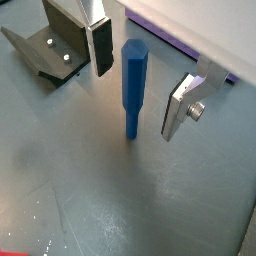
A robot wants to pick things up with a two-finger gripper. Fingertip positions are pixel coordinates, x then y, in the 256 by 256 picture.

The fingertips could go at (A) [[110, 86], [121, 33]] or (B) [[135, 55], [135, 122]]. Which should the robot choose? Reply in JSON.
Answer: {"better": "B", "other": "slips"}

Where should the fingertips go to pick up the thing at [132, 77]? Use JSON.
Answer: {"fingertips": [[110, 83], [157, 86]]}

